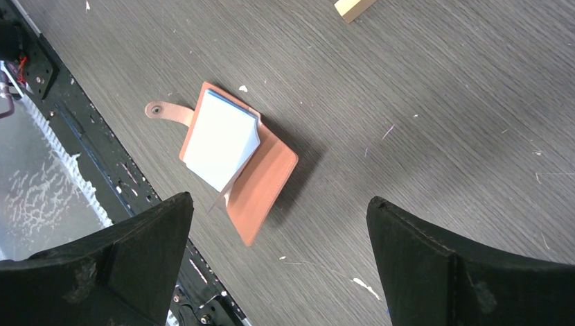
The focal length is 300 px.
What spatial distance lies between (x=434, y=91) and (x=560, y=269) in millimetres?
219

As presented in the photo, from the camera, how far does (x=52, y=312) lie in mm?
60

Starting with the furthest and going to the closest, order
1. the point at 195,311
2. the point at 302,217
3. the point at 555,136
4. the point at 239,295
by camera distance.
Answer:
the point at 195,311 → the point at 239,295 → the point at 302,217 → the point at 555,136

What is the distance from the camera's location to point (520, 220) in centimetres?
22.5

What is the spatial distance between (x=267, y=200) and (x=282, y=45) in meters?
0.148

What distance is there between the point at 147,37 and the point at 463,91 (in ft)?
1.148

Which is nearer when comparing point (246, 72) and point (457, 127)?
point (457, 127)

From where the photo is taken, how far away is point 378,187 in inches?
10.55

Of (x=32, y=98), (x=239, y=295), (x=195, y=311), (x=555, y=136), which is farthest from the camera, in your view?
(x=32, y=98)

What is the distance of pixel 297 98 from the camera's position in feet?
0.953

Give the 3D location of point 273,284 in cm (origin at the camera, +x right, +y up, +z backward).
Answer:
(-1.6, -13.5, -33.2)

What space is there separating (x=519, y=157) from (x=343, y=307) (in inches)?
8.02

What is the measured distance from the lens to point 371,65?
25.7 centimetres

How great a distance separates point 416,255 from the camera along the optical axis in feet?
0.315

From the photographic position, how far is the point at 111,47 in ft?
1.299

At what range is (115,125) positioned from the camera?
0.414m

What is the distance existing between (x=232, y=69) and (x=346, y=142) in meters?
0.145

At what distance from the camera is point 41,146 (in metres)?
0.500

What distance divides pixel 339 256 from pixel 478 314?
0.235m

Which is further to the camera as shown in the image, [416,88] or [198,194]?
[198,194]

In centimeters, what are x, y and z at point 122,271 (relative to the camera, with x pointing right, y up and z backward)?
(-4.8, -3.1, -8.5)

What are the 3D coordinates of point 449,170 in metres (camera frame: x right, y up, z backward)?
(0.130, -0.006, -0.241)

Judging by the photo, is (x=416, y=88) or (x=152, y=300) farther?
(x=416, y=88)
